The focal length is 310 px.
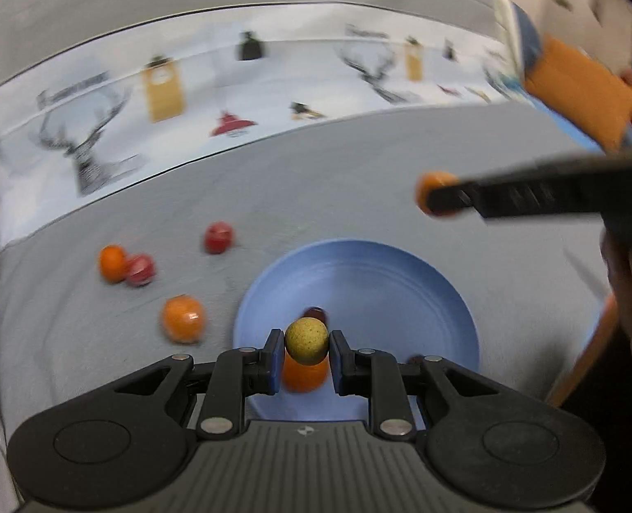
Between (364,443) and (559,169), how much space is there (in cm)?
10.9

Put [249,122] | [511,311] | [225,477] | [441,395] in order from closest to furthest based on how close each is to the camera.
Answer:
1. [225,477]
2. [441,395]
3. [511,311]
4. [249,122]

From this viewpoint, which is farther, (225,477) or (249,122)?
(249,122)

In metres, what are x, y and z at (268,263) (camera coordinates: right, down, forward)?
(-0.048, 0.007, 0.307)

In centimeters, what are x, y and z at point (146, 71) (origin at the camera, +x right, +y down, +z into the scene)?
(-28.4, -31.6, 39.2)

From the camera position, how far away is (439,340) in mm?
254

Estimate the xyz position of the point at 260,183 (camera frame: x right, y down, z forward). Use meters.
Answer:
(-0.072, -0.095, 0.388)

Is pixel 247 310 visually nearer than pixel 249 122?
Yes

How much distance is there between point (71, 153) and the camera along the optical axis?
1.196ft

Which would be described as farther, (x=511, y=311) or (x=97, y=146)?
(x=97, y=146)

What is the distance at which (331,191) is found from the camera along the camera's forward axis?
1.267 ft

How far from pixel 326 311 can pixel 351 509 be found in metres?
0.232

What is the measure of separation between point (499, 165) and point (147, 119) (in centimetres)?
62.7

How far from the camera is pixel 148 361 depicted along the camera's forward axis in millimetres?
223

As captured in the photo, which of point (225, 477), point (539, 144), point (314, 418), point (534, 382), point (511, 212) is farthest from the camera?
point (539, 144)

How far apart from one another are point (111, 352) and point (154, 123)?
0.376 meters

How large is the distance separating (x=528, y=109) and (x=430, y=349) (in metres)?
1.077

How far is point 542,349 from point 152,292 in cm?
41.0

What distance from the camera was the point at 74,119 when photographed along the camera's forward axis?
354mm

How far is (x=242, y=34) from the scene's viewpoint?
1.453ft

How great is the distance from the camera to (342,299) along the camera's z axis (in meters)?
0.279

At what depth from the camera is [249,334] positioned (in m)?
0.236

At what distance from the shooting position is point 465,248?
0.338 metres
